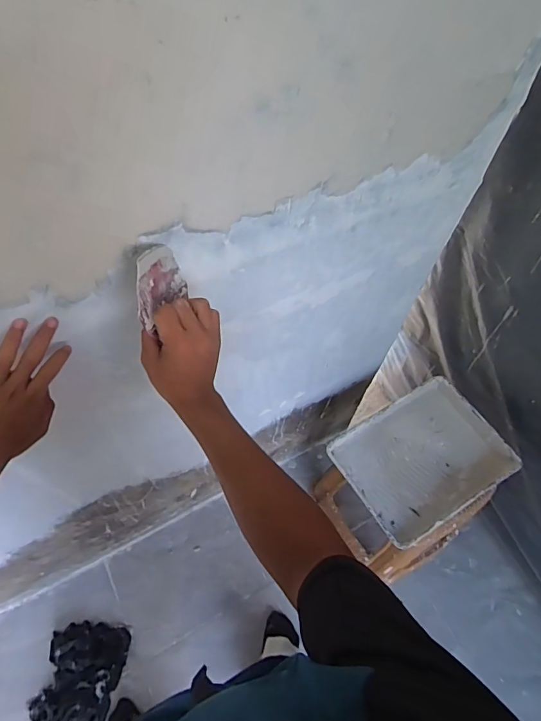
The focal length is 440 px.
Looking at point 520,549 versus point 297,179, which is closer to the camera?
point 297,179

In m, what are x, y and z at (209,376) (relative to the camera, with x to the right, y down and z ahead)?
(-0.069, 0.019, 0.493)

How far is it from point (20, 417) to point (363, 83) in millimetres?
503

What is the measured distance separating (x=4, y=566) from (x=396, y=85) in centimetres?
113.5

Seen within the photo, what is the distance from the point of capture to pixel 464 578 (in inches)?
51.19

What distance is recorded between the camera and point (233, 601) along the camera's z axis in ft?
4.05

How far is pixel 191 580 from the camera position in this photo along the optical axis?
49.89 inches

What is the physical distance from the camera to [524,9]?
45.9cm

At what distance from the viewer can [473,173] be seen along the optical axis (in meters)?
0.65

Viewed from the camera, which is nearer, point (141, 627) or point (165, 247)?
point (165, 247)

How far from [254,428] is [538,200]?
729 millimetres

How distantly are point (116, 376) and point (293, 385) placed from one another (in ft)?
1.50

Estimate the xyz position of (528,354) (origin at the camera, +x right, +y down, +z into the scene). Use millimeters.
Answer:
(519, -12, 878)

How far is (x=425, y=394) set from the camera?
1.04 metres

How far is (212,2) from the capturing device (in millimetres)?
326

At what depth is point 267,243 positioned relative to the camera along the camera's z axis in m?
0.56

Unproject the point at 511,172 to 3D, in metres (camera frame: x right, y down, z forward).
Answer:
(0.409, -0.318, 0.739)

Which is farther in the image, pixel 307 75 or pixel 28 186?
pixel 307 75

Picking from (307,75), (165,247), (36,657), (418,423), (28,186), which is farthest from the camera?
(36,657)

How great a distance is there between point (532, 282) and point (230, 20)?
690 millimetres

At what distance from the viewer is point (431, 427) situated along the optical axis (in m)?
1.04

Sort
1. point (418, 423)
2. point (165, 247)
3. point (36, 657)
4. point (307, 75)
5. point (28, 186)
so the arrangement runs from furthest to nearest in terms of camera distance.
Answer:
1. point (36, 657)
2. point (418, 423)
3. point (165, 247)
4. point (307, 75)
5. point (28, 186)

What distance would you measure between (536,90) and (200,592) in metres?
1.36
